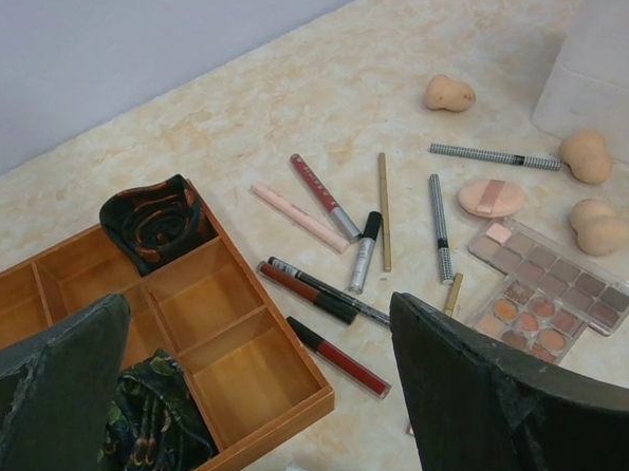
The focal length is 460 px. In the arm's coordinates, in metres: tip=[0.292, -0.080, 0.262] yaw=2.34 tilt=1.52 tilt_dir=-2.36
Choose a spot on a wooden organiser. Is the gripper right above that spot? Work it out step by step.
Wooden organiser: at (207, 316)
Spot straight below the gripper: (312, 468)
Gap right in the image: about -0.088 m
Gap up in the image: about 0.132 m
Image right, in the arm's axes = (cos(yaw), sin(yaw)) = (cos(2.34), sin(2.34)) = (-0.696, 0.718)
Image up, in the arm's axes = (-sin(yaw), cos(yaw)) = (-0.718, -0.696)
Move = gap right * image right + gap up * image up = -0.088 * (-0.696, 0.718) + 0.132 * (-0.718, -0.696) = (-0.034, -0.155) m
New position = tip + move = (0.292, -0.080) + (-0.034, -0.155) = (0.258, -0.235) m
Distance to move = sqrt((-0.034)^2 + (-0.155)^2) = 0.159 m
Lined up (within 0.02 m)? 0.159 >= 0.02, so no
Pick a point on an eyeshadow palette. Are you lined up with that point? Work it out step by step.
Eyeshadow palette: at (599, 297)
Spot straight below the gripper: (312, 468)
Gap right in the image: about 0.253 m
Gap up in the image: about 0.125 m
Image right, in the arm's axes = (cos(yaw), sin(yaw)) = (cos(2.34), sin(2.34)) = (-0.696, 0.718)
Image up, in the arm's axes = (-sin(yaw), cos(yaw)) = (-0.718, -0.696)
Move = gap right * image right + gap up * image up = 0.253 * (-0.696, 0.718) + 0.125 * (-0.718, -0.696) = (-0.266, 0.095) m
New position = tip + move = (0.292, -0.080) + (-0.266, 0.095) = (0.026, 0.015) m
Distance to move = sqrt((-0.266)^2 + 0.095^2) = 0.282 m
Lined up (within 0.02 m)? 0.282 >= 0.02, so no
